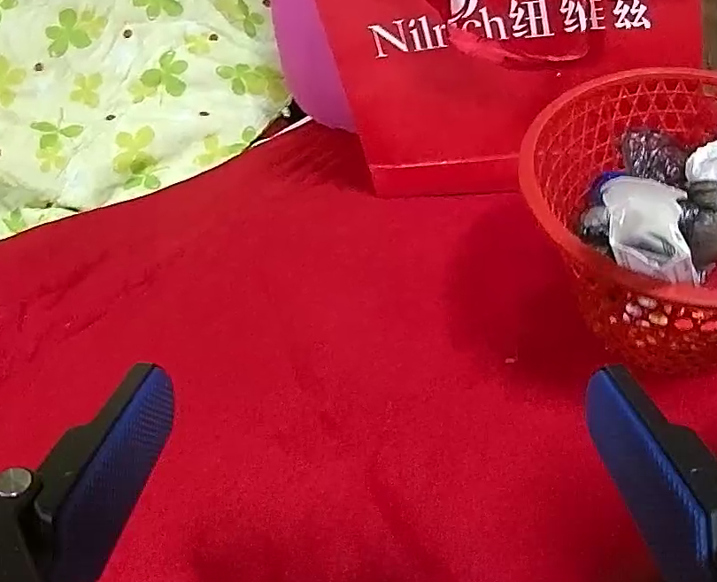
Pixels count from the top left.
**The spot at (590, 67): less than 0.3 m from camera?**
No.

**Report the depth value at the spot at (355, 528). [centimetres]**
35.0 cm, roughly.

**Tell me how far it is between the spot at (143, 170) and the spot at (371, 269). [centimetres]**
About 61.0 cm, straight-line.

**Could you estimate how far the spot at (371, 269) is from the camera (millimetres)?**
The depth is 536 mm.

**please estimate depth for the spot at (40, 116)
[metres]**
Depth: 0.905 m.

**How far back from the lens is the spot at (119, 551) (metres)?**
The camera is 0.394 m from the spot at (119, 551).

